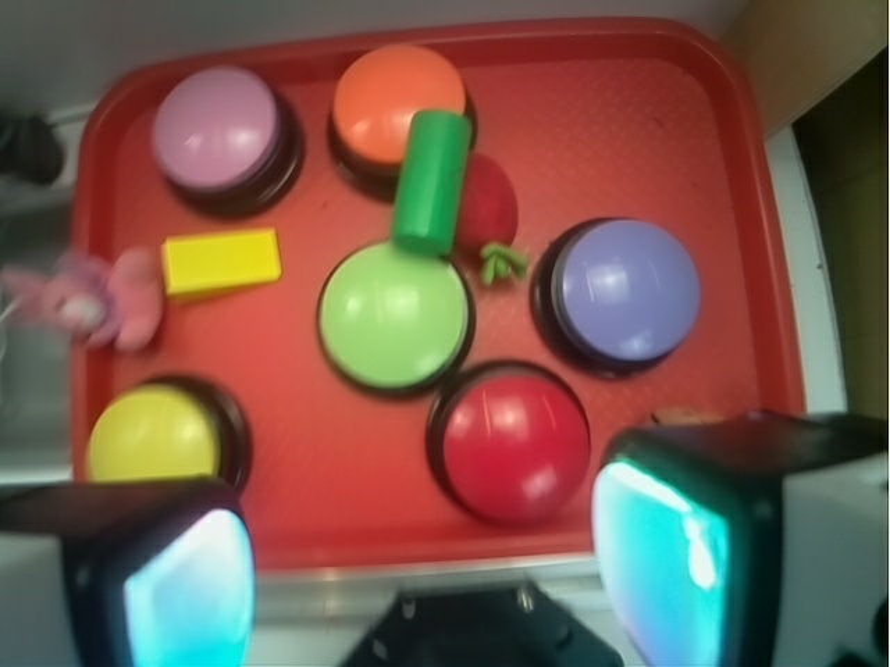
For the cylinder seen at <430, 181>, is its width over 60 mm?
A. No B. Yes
A.
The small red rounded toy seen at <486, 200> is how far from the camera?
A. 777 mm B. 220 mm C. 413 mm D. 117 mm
B.
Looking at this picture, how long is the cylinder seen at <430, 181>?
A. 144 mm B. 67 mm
B.
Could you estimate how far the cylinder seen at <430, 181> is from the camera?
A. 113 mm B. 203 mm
B.
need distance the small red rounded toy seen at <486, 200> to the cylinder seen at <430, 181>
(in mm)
32 mm
